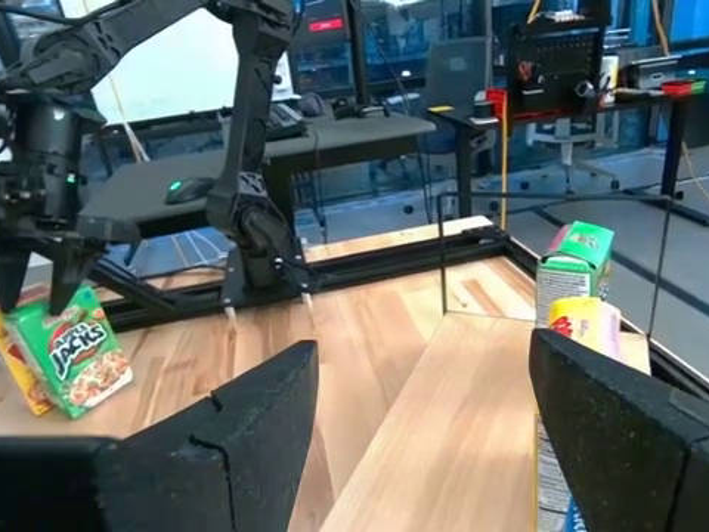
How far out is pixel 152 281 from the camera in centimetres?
81.4

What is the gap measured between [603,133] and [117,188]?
3.587m

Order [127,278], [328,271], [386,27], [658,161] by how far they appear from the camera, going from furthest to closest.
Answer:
1. [658,161]
2. [386,27]
3. [328,271]
4. [127,278]

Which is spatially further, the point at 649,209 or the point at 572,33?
the point at 649,209

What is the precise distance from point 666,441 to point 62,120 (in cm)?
55.6

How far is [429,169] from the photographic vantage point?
12.547 ft

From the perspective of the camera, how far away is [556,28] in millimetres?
2183

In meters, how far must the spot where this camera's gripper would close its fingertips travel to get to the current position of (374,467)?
0.269

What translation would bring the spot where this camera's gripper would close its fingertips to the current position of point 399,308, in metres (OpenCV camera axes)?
(0.044, 0.038, 0.530)

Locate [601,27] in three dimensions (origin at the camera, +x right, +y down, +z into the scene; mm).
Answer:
(1179, -1138, 2207)

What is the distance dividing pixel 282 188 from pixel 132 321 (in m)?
0.442

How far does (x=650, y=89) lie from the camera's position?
251.1 centimetres

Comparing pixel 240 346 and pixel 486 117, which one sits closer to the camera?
pixel 240 346

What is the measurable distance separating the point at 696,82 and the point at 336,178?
95.39 inches

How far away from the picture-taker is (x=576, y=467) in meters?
0.083

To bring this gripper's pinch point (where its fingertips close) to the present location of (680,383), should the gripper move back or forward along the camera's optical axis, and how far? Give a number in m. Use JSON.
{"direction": "forward", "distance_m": 0.306}

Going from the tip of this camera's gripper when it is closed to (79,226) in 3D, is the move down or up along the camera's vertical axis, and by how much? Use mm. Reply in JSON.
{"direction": "up", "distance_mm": 56}

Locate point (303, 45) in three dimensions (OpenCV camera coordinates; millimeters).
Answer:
(-114, -496, 1082)

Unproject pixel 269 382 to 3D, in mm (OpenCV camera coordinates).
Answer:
(-14, 19, 79)

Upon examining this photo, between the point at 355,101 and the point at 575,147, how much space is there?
9.780 feet

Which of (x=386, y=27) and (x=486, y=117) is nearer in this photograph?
(x=486, y=117)

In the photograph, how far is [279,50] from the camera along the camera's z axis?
24.56 inches

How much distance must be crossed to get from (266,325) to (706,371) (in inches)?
69.52

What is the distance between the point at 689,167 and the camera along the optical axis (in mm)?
3774

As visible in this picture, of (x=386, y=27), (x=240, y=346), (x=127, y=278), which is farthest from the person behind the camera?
(x=386, y=27)

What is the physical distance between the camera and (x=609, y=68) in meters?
2.410

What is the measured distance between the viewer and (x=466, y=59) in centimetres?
325.8
